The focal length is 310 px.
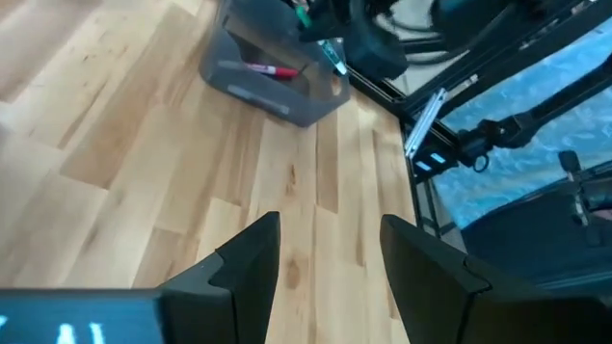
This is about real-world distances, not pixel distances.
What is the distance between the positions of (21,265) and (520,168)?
2.460 meters

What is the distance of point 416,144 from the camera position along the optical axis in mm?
641

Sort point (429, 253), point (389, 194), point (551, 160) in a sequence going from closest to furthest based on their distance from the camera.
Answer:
point (429, 253) → point (389, 194) → point (551, 160)

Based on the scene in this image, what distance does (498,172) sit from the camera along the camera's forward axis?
2174 millimetres

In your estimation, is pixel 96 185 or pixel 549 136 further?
pixel 549 136

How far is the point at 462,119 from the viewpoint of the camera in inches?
97.73

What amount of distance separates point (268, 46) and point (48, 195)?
369mm

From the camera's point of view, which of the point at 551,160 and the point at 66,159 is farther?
the point at 551,160

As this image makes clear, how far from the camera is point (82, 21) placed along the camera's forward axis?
12.85 inches

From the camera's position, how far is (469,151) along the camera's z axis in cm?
78.7

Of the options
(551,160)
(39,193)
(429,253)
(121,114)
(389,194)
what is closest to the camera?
(429,253)

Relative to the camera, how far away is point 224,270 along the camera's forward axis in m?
0.064

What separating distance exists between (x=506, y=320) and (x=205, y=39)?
1.524ft

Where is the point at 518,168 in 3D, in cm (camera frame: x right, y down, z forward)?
(142.5, -2.6, 206.0)

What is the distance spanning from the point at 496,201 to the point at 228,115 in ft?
7.429

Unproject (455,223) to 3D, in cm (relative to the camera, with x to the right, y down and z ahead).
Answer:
(114.0, 39.0, 236.0)

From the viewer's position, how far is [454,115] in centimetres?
255.1

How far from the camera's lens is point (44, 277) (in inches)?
8.57

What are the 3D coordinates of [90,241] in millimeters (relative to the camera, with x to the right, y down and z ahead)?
(-169, 54, 244)

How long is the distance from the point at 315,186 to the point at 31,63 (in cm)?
32.1

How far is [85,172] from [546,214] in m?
2.308

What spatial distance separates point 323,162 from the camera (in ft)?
1.520

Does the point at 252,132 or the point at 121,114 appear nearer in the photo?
the point at 121,114
